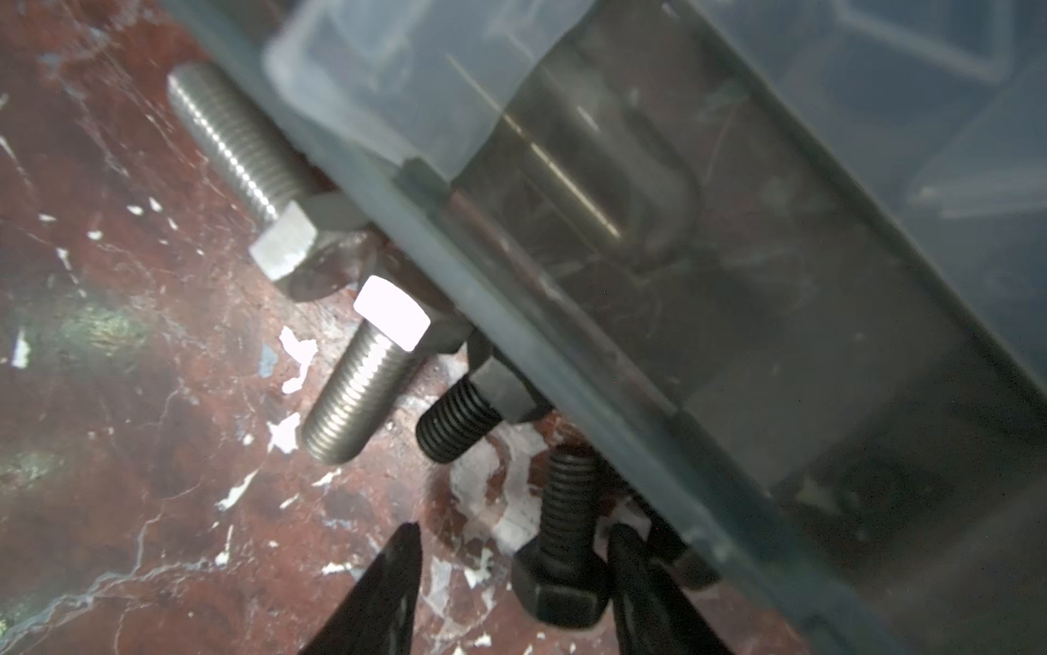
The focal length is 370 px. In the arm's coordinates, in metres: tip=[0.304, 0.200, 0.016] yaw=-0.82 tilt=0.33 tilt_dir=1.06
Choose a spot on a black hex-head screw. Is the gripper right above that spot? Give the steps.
Black hex-head screw: pixel (561, 576)
Where the gripper would land: (509, 520)
Error right in the image ≈ 0.014 m
Error up in the image ≈ -0.001 m
Image right, in the arm's axes = (cos(yaw), sin(yaw)) = (cos(-0.82), sin(-0.82)) = (0.682, -0.731)
Image up, in the arm's axes = (-sin(yaw), cos(yaw)) = (0.731, 0.682)
Move = error right × image right + error up × image up = 0.014 × (0.682, -0.731) + (-0.001) × (0.731, 0.682) = (0.009, -0.011) m
Goal = tip + move = (0.304, 0.200) + (0.009, -0.011) = (0.313, 0.189) m
Distance to move = √(0.009² + (-0.011)²) = 0.014 m
Lined up (within 0.02 m)? 0.014 < 0.02, so yes
